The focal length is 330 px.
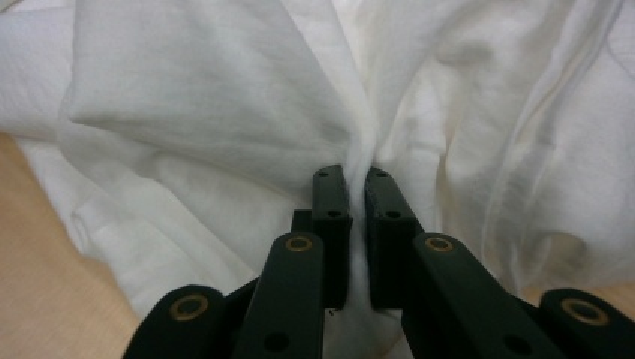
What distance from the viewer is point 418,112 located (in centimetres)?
16.8

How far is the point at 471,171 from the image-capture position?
0.156 metres

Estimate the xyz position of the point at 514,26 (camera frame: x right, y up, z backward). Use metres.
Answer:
(0.103, 0.080, -0.169)

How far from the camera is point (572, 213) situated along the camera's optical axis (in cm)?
13.5

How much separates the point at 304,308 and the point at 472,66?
0.166 m

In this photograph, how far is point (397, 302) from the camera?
8.5cm

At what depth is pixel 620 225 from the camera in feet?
0.443

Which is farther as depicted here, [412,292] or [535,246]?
[535,246]

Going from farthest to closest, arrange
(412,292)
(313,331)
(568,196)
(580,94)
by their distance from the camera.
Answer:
(580,94)
(568,196)
(412,292)
(313,331)

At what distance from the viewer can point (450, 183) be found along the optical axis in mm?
160

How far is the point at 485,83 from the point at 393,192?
0.107 meters

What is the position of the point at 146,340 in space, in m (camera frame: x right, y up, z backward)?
(-0.027, -0.026, -0.052)

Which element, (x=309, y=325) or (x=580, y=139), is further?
(x=580, y=139)

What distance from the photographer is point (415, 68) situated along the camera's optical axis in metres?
0.171

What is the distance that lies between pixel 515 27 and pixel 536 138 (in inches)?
2.39

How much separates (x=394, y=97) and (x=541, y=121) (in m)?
0.072

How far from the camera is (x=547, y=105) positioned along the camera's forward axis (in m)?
0.161

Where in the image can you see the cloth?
[225, 96]
